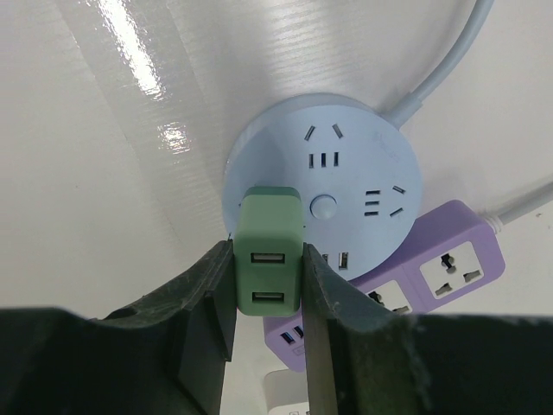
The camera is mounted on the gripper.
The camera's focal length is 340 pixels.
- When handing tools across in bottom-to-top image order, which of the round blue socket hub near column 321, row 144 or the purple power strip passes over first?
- The purple power strip.
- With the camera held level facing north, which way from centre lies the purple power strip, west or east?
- East.
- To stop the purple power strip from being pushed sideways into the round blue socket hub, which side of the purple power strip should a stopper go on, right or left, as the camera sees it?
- Left.
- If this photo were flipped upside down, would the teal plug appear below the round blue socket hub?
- No.
